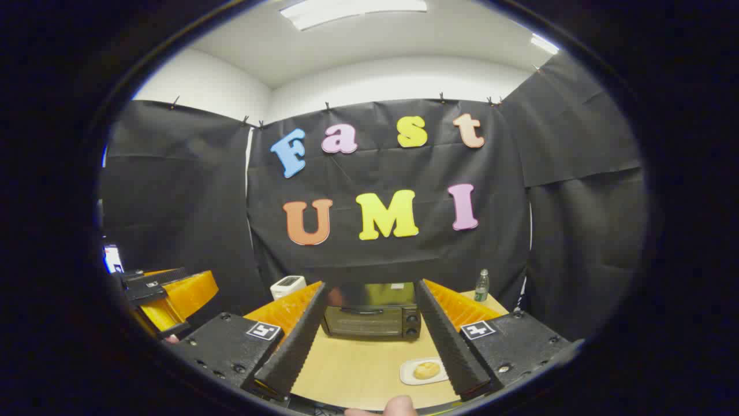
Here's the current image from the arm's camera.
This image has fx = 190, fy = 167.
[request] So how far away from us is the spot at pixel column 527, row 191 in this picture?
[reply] Estimated at 93 cm.
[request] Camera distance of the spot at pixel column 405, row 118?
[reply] 114 cm or so.
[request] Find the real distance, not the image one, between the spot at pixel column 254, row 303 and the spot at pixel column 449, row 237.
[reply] Approximately 138 cm.
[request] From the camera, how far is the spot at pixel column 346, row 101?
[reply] 121 cm from the camera.
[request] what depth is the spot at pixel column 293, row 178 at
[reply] Around 113 cm.
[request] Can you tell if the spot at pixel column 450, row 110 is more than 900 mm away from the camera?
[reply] Yep.
